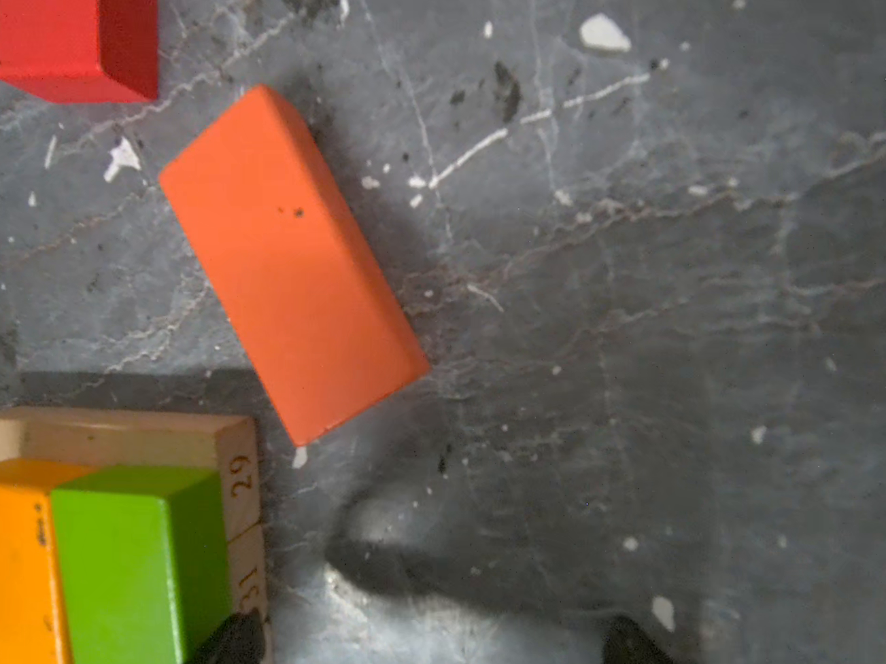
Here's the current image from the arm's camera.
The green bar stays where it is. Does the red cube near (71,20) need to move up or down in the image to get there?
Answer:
down
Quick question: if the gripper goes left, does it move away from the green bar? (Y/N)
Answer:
N
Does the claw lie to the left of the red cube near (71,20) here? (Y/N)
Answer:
N
